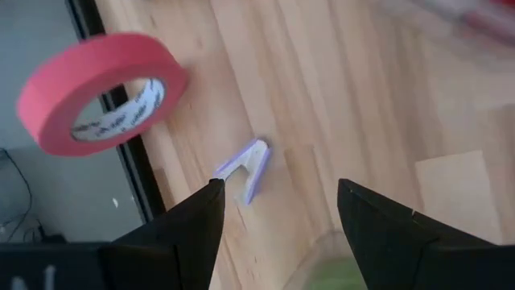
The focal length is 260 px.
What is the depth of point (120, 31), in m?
0.270
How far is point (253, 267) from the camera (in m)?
0.267
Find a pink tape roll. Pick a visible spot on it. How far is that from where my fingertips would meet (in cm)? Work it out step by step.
Where the fingertips would meet: at (283, 193), depth ≈ 11.0 cm
Pink tape roll: at (99, 92), depth ≈ 16.9 cm
Ahead = object depth - fingertip depth = 16.9 - 11.0 = 5.9 cm
Right of the fingertips ≈ -11.5 cm
Down from the fingertips ≈ -5.5 cm
Distance = sqrt(ahead^2 + right^2 + down^2) = sqrt(5.9^2 + (-11.5)^2 + (-5.5)^2) = 14.0 cm
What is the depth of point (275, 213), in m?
0.245
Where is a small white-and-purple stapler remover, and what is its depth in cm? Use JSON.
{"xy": [256, 158], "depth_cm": 22.9}
